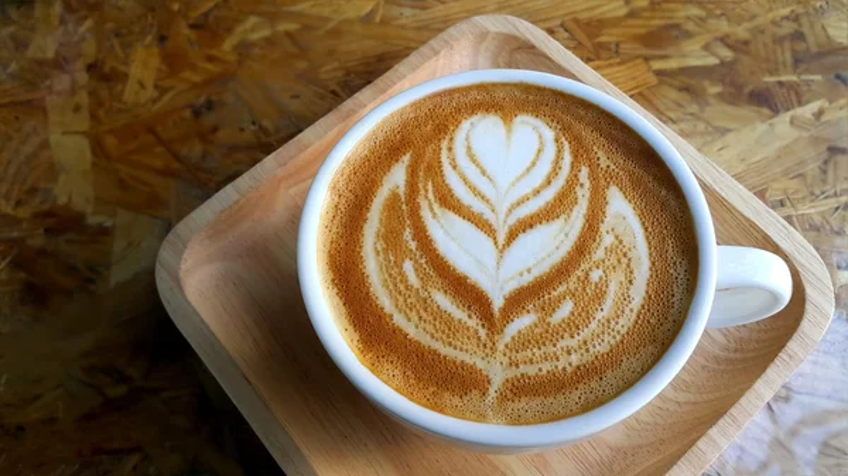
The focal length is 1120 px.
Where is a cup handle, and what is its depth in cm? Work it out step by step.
Location: (748, 286)
Endpoints: (711, 326), (776, 256)
Span in the image = √((776 - 711)² + (326 - 256)²) = 96 px
True span ≈ 2.5 cm
Distance from the camera = focal length · true span / span in the image = 1120 · 2.5 / 96 = 29.2 cm
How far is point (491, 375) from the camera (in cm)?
28.7
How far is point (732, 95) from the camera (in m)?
0.388
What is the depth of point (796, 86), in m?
0.391
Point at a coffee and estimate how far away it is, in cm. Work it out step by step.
Location: (508, 253)
Endpoints: (321, 228), (694, 278)
Span in the image = √((694 - 321)² + (278 - 228)²) = 376 px
True span ≈ 10.1 cm
Distance from the camera = focal length · true span / span in the image = 1120 · 10.1 / 376 = 30.1 cm
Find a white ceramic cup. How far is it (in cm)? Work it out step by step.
Location: (729, 302)
Endpoints: (301, 281), (789, 290)
Span in the image = √((789 - 301)² + (290 - 281)²) = 488 px
True span ≈ 12.6 cm
Distance from the camera = focal length · true span / span in the image = 1120 · 12.6 / 488 = 28.9 cm
